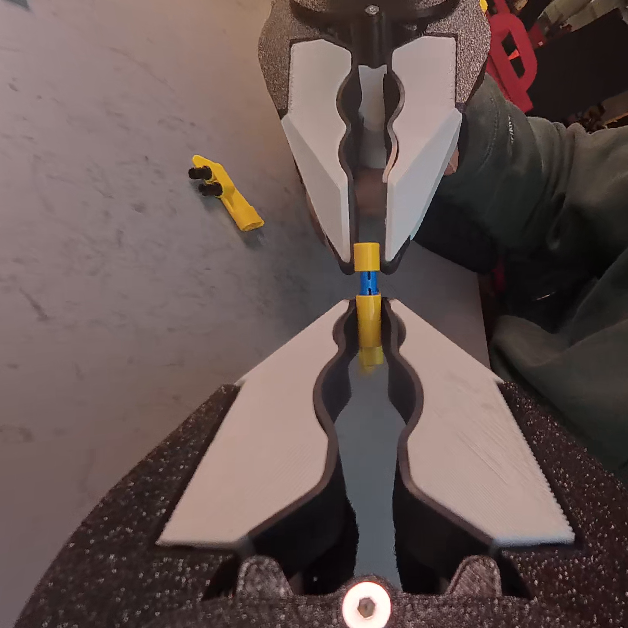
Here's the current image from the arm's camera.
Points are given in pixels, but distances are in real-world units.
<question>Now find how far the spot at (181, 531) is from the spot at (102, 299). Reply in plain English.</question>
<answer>Somewhere around 98 millimeters.</answer>
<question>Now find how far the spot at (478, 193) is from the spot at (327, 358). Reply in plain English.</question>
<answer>Somewhere around 284 millimeters.</answer>
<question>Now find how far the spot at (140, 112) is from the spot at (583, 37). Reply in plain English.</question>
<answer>Somewhere around 1476 millimeters.</answer>
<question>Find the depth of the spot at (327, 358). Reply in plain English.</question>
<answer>Its depth is about 103 millimeters.</answer>
